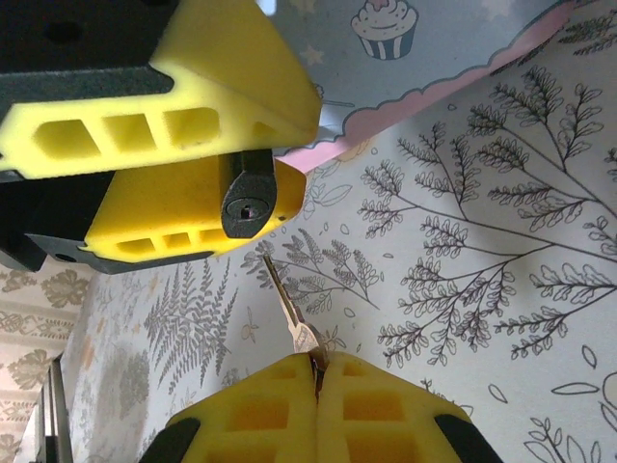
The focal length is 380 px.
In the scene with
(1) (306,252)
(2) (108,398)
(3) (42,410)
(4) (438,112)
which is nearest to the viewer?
(4) (438,112)

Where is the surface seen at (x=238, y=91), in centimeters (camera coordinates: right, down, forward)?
(-1.4, -2.6, 7.0)

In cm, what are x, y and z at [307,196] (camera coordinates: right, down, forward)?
(-0.2, -1.8, 19.6)

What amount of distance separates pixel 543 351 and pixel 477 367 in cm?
1.8

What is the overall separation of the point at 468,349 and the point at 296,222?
0.362 ft

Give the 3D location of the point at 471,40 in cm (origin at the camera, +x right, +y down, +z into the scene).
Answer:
(4.5, -5.3, 10.4)

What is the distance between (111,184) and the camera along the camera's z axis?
0.110 metres

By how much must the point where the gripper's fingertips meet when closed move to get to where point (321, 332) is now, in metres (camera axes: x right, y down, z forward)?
(0.003, 0.006, 0.063)

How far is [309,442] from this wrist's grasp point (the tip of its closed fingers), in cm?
3.5

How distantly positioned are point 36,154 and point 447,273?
0.366ft

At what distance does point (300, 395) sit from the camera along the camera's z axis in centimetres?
7.1

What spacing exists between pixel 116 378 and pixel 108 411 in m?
0.028

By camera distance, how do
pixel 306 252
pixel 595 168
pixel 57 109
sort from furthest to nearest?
pixel 306 252 > pixel 595 168 > pixel 57 109

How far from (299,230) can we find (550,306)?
0.392 ft

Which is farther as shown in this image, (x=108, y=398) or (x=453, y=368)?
(x=108, y=398)

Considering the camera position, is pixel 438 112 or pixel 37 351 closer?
pixel 438 112

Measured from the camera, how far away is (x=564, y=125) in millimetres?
107

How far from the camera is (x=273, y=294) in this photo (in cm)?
19.1

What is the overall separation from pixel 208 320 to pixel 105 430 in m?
0.184

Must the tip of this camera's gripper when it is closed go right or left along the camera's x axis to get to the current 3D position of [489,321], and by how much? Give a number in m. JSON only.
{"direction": "right", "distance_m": 0.049}

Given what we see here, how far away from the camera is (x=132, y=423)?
28.1cm

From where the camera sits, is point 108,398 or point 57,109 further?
point 108,398

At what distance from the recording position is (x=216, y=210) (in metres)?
0.108

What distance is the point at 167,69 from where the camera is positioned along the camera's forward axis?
0.062m

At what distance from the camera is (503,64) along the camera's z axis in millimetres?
109

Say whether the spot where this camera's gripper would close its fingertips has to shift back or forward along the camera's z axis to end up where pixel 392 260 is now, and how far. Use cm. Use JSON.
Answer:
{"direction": "forward", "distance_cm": 4.6}

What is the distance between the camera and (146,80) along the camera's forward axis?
0.204 ft
